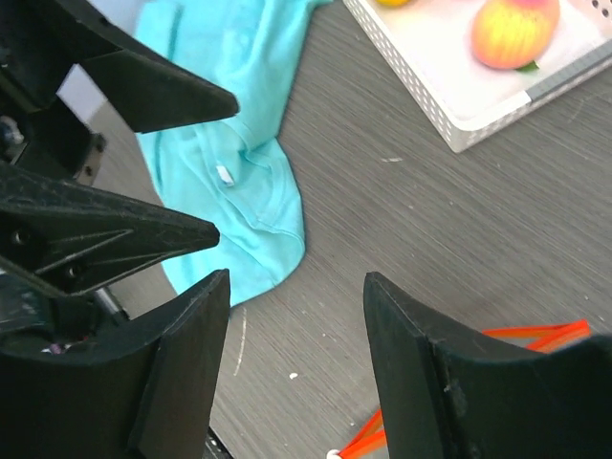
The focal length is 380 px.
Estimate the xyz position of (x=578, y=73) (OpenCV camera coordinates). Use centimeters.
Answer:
(23.9, -13.9, 32.1)

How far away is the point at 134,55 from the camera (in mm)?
201

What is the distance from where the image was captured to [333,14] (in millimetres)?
501

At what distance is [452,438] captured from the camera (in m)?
0.069

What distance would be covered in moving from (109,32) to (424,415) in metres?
0.227

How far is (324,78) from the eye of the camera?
1.592 ft

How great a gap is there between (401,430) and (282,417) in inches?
14.10

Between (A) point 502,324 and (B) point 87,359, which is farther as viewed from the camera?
(A) point 502,324

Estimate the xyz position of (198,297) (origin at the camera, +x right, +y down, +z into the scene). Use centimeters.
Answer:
(-3.0, 1.9, 11.1)

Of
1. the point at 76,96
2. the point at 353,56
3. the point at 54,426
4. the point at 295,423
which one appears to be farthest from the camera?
the point at 76,96

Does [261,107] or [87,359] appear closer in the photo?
[87,359]

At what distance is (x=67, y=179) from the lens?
195mm

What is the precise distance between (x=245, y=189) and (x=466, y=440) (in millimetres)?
426

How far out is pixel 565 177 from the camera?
379 millimetres

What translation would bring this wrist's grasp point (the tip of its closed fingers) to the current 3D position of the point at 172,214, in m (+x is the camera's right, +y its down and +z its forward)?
(-0.054, -0.026, 0.016)

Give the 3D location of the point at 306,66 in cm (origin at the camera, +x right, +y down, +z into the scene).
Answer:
(0.7, -22.2, 49.7)

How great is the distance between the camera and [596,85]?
15.26 inches

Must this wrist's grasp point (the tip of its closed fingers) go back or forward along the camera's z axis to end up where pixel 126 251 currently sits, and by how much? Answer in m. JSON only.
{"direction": "forward", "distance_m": 0.026}

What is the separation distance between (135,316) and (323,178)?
1.011ft

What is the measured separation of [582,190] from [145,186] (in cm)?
53.1

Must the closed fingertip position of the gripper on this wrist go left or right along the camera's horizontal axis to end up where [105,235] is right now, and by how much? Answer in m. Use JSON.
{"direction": "left", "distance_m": 0.083}

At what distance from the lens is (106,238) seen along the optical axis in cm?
16.2

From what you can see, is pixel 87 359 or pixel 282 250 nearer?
pixel 87 359

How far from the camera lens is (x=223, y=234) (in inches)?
18.69

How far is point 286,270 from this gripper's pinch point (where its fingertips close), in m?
0.291

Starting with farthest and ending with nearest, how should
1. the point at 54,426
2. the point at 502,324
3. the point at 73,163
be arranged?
the point at 502,324 > the point at 73,163 > the point at 54,426

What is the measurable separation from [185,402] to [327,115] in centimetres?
43.0
